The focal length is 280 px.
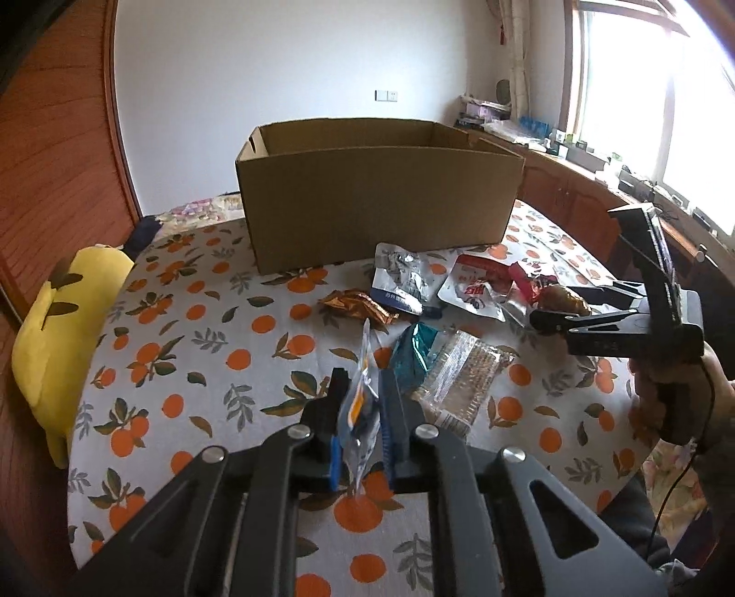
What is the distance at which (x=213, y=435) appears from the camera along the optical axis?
0.505ft

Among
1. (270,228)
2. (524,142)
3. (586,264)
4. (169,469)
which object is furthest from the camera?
(524,142)

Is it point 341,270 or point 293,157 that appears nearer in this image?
point 293,157

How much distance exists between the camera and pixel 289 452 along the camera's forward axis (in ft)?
0.218

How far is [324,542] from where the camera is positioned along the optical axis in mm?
111

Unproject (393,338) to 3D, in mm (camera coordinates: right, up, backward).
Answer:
(22, -28, -225)

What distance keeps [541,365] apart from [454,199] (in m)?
0.188

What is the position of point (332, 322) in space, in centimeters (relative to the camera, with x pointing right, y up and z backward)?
(-2.8, -1.5, -23.6)

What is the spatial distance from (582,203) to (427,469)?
1583 millimetres

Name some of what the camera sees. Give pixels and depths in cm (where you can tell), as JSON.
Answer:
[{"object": "clear cracker pack", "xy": [460, 381]}, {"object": "copper wrapper", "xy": [359, 306], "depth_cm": 23.0}, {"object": "yellow plush", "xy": [64, 331]}, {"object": "teal wrapper", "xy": [411, 354], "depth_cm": 19.1}, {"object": "white-red pouch", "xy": [478, 285], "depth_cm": 25.2}, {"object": "open cardboard box", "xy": [377, 193], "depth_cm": 25.0}]

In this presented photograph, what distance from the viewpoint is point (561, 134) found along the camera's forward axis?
1.270 metres

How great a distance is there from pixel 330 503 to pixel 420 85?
231.8 cm

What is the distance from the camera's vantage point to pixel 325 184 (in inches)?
9.03

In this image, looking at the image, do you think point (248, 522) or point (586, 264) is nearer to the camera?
point (248, 522)

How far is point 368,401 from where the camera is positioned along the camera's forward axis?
0.113 metres

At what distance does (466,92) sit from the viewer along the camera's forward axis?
5.568ft

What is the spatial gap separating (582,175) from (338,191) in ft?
4.808

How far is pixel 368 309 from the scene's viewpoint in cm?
22.2
